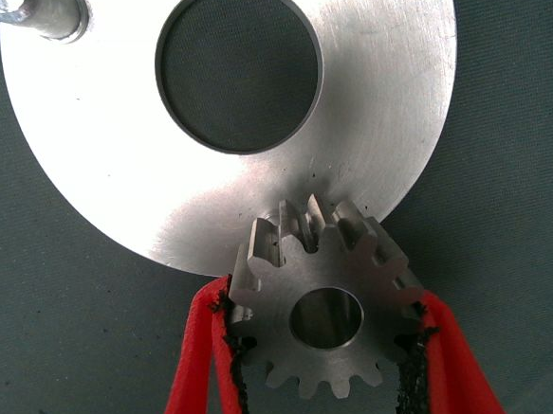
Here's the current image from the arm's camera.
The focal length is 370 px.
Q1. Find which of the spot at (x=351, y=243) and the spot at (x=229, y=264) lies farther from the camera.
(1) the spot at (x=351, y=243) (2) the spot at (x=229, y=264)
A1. 2

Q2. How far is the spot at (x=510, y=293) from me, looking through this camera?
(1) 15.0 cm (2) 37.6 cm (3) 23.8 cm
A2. 1

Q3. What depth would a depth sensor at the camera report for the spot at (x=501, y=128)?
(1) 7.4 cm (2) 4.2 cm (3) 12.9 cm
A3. 3

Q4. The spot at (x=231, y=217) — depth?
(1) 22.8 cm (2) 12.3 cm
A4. 2

